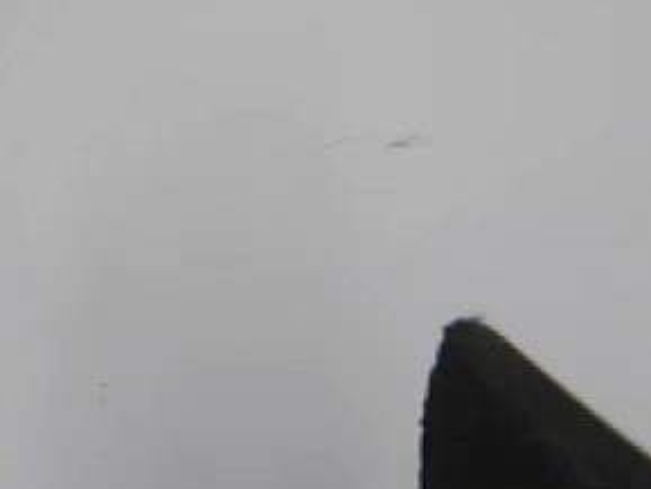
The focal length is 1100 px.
Hey, which is nearer the camera, the spot at (262, 269) or the spot at (449, 420)?

The spot at (449, 420)

Hey, which is nearer the camera, the spot at (422, 264) or the spot at (571, 16)?

The spot at (422, 264)

What distance is the spot at (541, 192) from the camera at in cm?

~42.5 cm

How far from the camera would you say the spot at (359, 84) is in cm?

~43.5 cm

Measure the straight-line distance from the spot at (541, 192) to the spot at (449, 420). [cm]

~31.9 cm

Calculate the distance from the spot at (282, 152) to the spot at (571, 16). [cm]

~14.5 cm

Estimate the distance from the camera to the spot at (282, 152). [cm]

~41.3 cm

How far off is the spot at (262, 269) from the spot at (359, 84) in cm?

~9.3 cm

